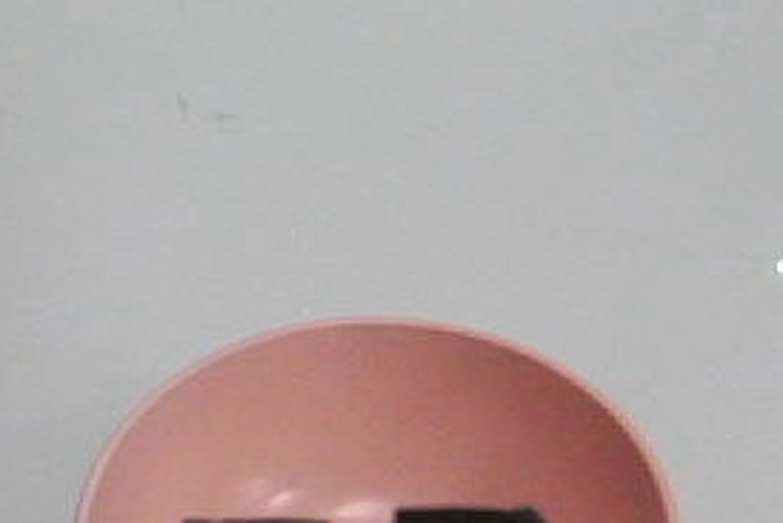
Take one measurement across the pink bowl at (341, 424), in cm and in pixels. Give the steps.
True span ≈ 13.2 cm
Edges: (84, 496), (661, 475)
Span in the image = √((661 - 84)² + (496 - 475)²) = 577 px
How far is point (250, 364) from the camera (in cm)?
36.0
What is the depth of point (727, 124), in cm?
54.7
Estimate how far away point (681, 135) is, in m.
0.542
